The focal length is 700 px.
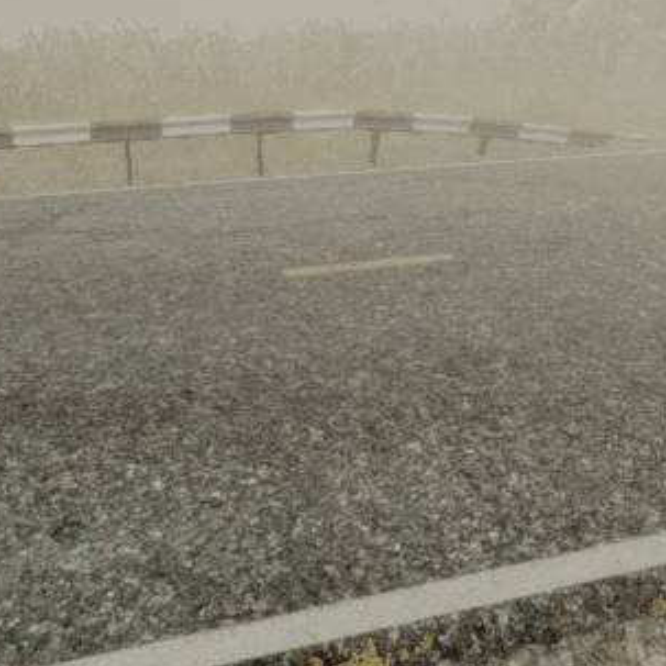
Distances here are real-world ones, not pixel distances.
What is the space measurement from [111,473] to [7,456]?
2.23 feet

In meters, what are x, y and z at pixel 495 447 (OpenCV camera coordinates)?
(1.00, 0.67, 4.68)

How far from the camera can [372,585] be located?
12.4ft

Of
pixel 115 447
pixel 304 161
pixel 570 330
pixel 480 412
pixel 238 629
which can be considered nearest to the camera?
pixel 238 629

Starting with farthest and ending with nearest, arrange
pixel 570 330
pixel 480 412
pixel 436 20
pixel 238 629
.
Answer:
pixel 436 20
pixel 570 330
pixel 480 412
pixel 238 629

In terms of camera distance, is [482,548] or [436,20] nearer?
[482,548]

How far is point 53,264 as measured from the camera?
22.3 ft

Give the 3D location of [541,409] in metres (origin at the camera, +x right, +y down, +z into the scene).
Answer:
(1.40, 0.48, 5.03)

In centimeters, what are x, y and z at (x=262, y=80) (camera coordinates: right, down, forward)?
(-180, -648, 1707)

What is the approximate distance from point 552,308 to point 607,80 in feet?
42.2

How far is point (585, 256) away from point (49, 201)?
6.50 meters

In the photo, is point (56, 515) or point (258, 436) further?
point (258, 436)

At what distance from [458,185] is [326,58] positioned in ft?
25.0

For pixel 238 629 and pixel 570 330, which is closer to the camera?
pixel 238 629

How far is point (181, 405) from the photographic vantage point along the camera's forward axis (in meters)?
4.88

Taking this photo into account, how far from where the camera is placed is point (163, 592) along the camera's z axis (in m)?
3.66

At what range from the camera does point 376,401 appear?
5026 mm

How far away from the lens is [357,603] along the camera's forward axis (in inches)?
145

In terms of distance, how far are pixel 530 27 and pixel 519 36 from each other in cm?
34

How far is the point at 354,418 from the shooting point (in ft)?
15.9

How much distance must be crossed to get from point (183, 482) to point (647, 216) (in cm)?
656

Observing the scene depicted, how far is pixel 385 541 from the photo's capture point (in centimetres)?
401
